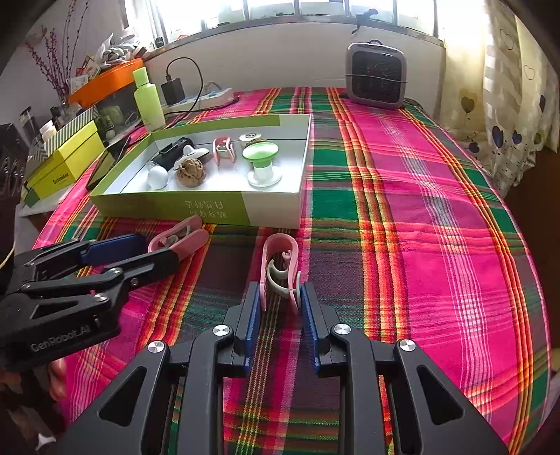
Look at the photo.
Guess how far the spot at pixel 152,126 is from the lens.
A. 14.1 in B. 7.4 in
A

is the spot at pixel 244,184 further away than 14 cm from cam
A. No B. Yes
B

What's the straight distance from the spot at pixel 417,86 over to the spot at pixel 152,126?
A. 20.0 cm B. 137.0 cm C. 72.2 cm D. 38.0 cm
C

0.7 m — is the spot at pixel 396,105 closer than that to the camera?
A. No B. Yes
B

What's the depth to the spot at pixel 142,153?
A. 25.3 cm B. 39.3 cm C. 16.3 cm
A

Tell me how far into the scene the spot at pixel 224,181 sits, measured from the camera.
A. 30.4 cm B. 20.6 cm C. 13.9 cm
B

